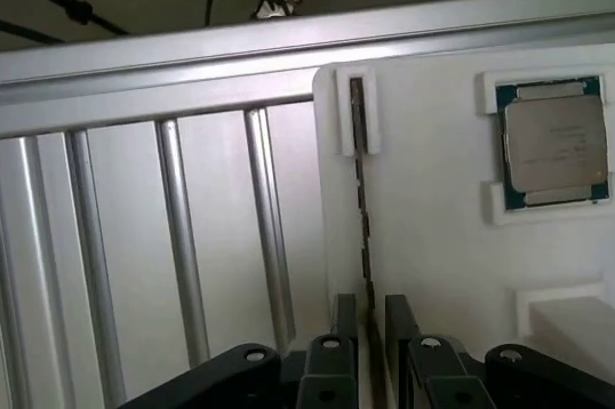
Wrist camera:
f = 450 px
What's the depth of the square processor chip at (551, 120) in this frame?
approx. 7.3in

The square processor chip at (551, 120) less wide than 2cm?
no

